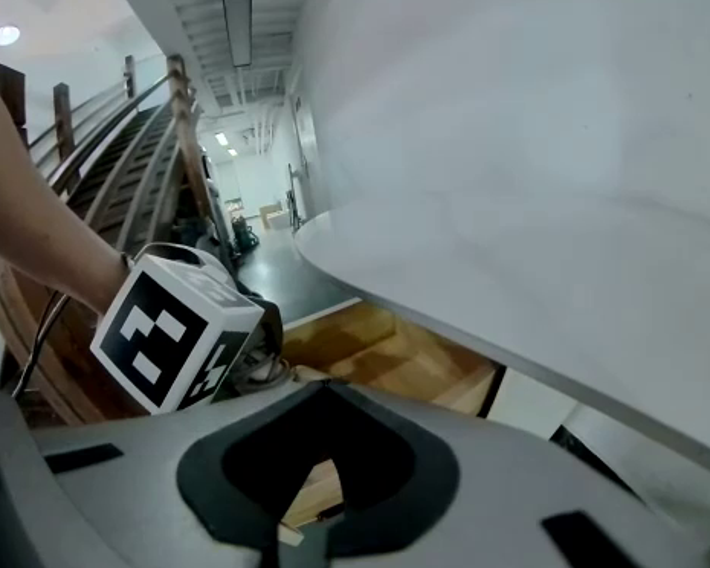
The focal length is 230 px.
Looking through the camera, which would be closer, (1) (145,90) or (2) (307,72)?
(1) (145,90)

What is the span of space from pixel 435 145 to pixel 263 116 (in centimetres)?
412.5

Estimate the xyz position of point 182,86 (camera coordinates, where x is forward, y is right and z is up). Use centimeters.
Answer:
(147.4, -174.6, 204.0)

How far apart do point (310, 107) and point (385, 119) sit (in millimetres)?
1711

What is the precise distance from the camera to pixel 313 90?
1.902m

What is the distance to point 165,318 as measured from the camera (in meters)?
0.090

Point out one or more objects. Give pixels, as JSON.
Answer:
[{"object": "tabletop", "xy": [512, 287]}]

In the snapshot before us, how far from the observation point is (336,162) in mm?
2002

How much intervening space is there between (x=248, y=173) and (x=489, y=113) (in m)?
4.395

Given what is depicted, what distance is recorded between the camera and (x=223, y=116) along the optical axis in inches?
124.23

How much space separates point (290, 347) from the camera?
0.322 m

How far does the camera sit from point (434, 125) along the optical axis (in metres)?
0.802

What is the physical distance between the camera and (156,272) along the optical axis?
0.094 meters

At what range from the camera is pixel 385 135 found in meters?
1.137

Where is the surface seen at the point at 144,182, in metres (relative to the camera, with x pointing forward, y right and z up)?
(0.921, -1.203, 0.570)

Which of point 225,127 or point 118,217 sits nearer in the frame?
point 118,217

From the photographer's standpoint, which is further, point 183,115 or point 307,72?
point 307,72

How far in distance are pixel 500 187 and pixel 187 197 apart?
280.5 cm
